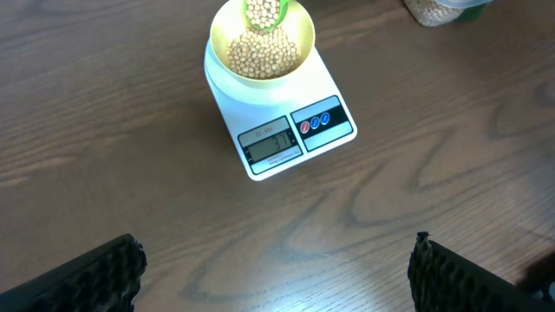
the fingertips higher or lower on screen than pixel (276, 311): higher
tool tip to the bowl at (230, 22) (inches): 13
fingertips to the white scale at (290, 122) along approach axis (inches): 11
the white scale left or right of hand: right
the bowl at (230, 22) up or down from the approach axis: up
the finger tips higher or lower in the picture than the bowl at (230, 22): lower
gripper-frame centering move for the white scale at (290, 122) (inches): 1 to the right; 2 down
